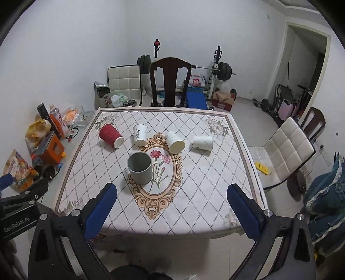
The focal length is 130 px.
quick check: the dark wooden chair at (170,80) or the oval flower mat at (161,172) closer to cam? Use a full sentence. Of the oval flower mat at (161,172) and the dark wooden chair at (170,80), the one nearer the lens is the oval flower mat.
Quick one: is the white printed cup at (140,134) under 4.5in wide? yes
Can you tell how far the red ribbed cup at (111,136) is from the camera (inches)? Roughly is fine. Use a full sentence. The red ribbed cup at (111,136) is at a depth of 22in.
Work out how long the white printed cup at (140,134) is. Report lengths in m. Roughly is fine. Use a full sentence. Along its longest axis, the white printed cup at (140,134) measures 0.10m.
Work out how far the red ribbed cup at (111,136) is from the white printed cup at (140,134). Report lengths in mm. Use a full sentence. Measured in 3D, the distance from the red ribbed cup at (111,136) to the white printed cup at (140,134) is 135mm.
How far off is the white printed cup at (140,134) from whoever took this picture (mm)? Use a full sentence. The depth of the white printed cup at (140,134) is 575mm.
